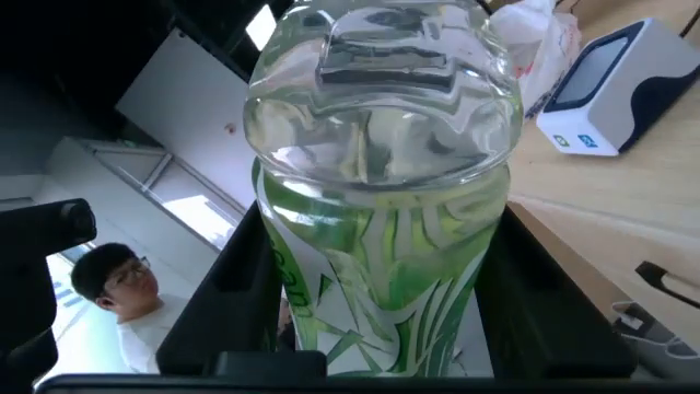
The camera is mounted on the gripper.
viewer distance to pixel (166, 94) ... 3.381 m
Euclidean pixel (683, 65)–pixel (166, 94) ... 3.786 m
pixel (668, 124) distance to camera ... 0.317 m
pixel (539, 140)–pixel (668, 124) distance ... 0.205 m
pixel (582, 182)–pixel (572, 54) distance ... 0.307 m
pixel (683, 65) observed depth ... 0.322 m
